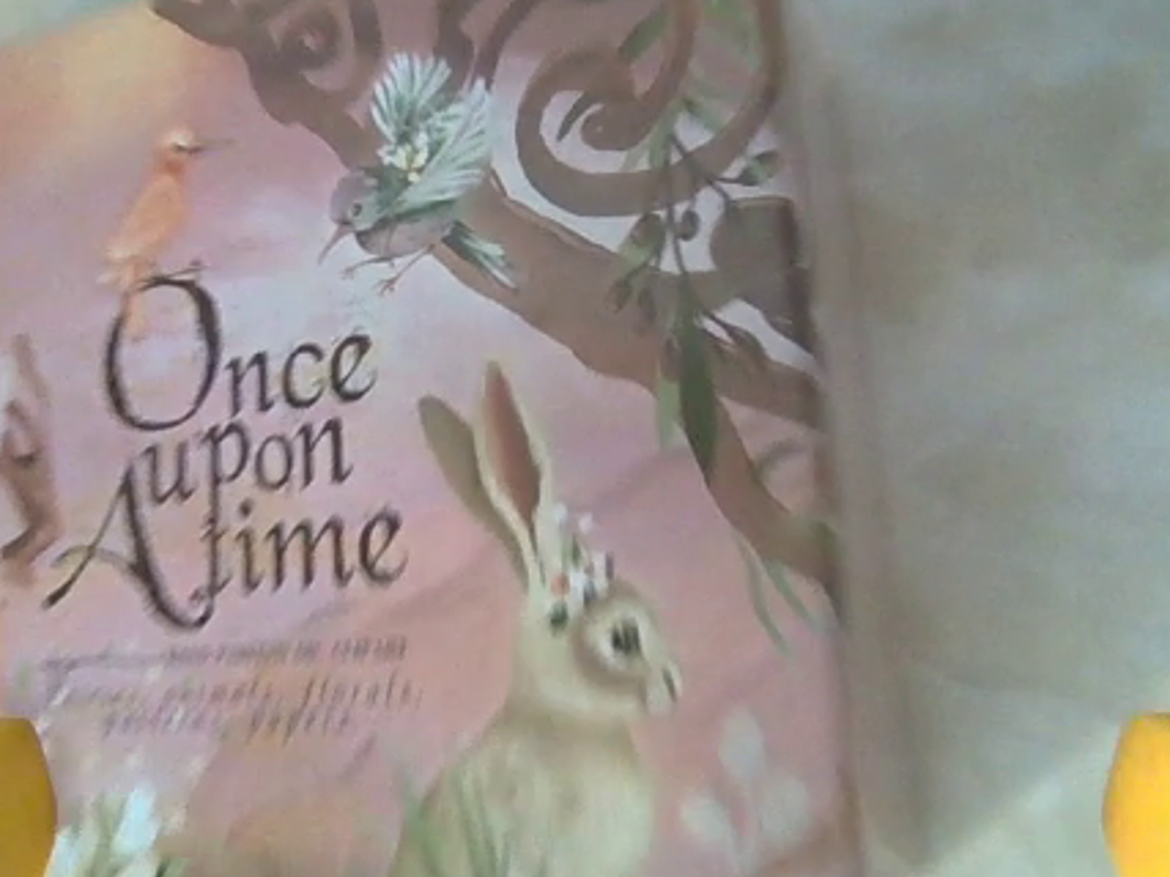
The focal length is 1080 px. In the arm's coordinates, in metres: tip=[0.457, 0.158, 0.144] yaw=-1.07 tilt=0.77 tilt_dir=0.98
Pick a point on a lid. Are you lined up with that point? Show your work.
Lid: at (324, 494)
Where the gripper would land if lowered vertically: (732, 717)
Gap right in the image ≈ -0.064 m
Gap up in the image ≈ 0.031 m
Image right, in the arm's axes = (cos(yaw), sin(yaw)) = (cos(-1.07), sin(-1.07)) = (0.480, -0.877)
Image up, in the arm's axes = (-sin(yaw), cos(yaw)) = (0.877, 0.480)
Move = gap right · image right + gap up · image up = -0.064 · (0.480, -0.877) + 0.031 · (0.877, 0.480) = (-0.004, 0.071) m
Target = tip + move = (0.457, 0.158) + (-0.004, 0.071) = (0.453, 0.229) m
Length of the move = √((-0.004)² + 0.071²) = 0.071 m
Lined up (within 0.02 m)? 0.071 ≥ 0.02, so no
